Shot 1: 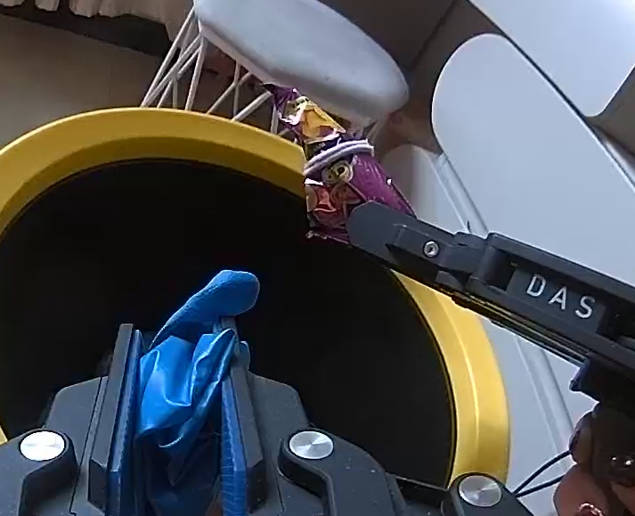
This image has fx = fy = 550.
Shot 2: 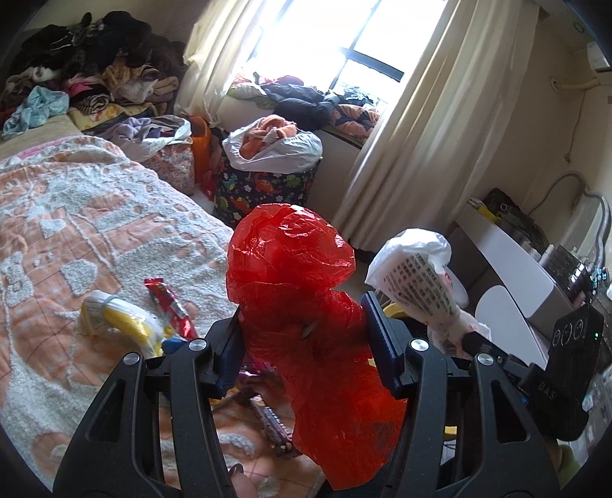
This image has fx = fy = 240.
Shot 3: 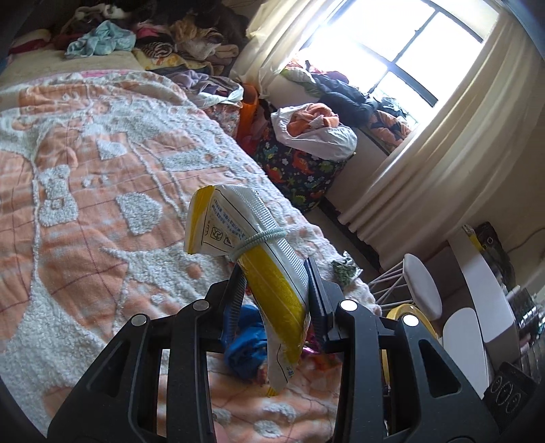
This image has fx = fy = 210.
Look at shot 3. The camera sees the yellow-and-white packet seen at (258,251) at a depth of 3.4 inches.
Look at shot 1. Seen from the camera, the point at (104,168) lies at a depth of 10.1 inches.
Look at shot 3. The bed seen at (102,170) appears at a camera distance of 7.4 inches.
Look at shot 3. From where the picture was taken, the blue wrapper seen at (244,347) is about 5.3 inches away.
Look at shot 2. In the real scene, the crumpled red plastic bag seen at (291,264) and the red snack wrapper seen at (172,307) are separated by 7.1 inches, point to point.
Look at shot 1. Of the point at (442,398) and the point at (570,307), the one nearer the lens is the point at (570,307).
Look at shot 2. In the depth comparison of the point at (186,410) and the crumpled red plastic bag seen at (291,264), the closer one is the point at (186,410).
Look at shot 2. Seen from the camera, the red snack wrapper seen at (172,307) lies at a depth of 8.0 inches.
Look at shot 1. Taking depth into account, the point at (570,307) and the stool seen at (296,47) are 24.3 inches apart.
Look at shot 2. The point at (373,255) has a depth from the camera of 58.1 inches.
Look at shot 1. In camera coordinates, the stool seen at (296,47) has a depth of 26.6 inches.
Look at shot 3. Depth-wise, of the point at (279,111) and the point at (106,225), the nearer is the point at (106,225).
